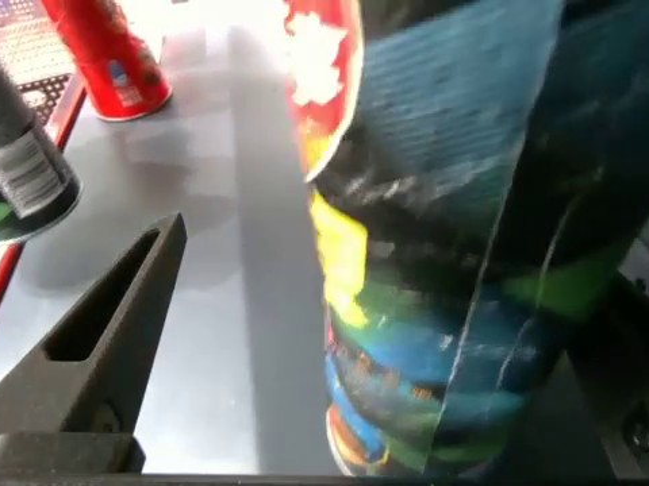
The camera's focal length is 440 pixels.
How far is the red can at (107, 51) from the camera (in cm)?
32.5
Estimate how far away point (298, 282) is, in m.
0.24
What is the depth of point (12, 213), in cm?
21.6
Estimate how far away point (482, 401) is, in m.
0.09
